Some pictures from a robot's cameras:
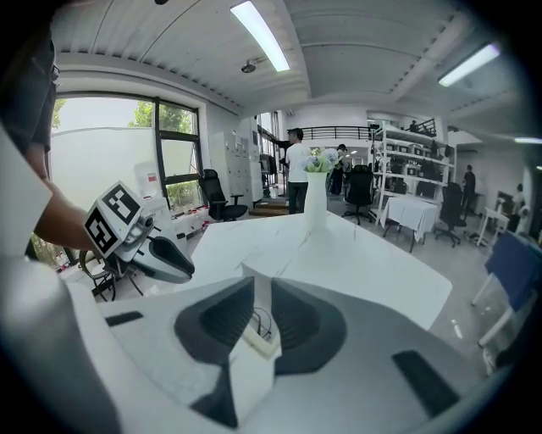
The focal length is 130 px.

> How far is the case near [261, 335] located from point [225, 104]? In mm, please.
3713
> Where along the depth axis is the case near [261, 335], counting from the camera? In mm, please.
158
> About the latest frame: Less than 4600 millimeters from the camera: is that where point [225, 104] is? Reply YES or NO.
YES
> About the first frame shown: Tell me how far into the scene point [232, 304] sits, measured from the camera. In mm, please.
68
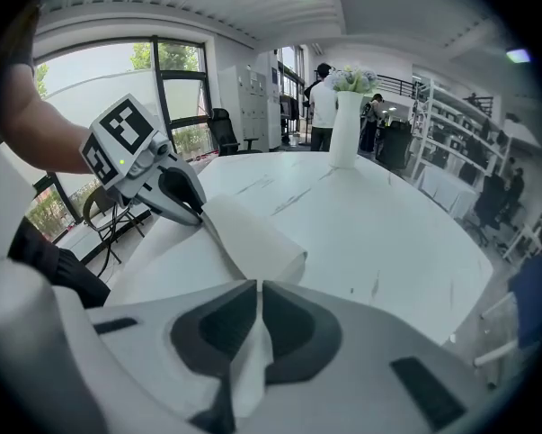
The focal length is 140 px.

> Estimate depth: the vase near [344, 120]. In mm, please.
325
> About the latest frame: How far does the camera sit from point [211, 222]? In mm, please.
186
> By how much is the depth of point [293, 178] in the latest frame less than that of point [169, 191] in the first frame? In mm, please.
1750
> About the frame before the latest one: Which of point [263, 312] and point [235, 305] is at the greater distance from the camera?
point [263, 312]
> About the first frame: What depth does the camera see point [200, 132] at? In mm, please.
2246
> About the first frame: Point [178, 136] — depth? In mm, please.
1956
